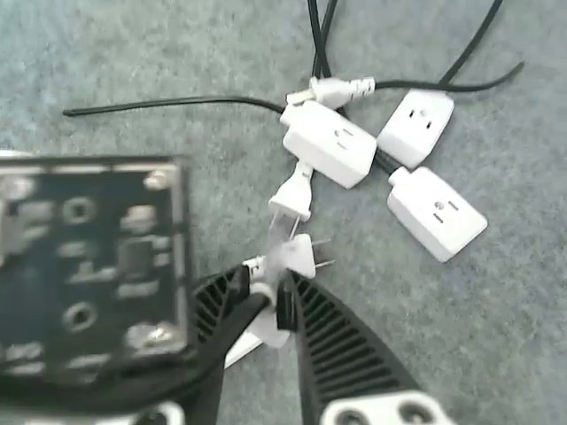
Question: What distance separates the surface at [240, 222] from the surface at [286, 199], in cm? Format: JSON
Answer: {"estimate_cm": 3.0}

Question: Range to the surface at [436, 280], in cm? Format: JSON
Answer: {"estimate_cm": 23.4}

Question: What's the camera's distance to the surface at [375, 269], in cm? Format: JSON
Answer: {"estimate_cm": 23.2}

